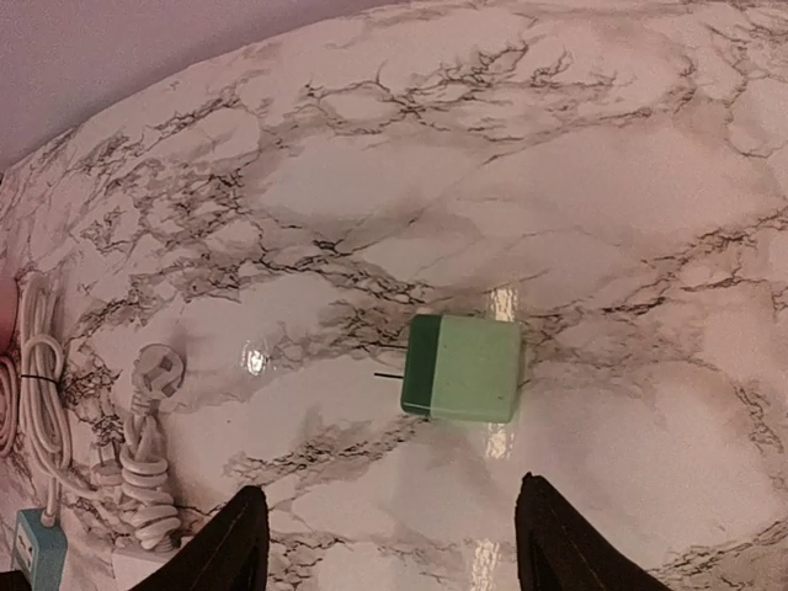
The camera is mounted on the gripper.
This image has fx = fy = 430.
<question>Is the green USB charger at <463, 360>'s width under 10 centimeters?
(A) Yes (B) No</question>
<answer>A</answer>
<question>Please report the distance between the lens and the green USB charger at <463, 360>.
(A) 7.5 centimeters (B) 16.0 centimeters</question>
<answer>B</answer>
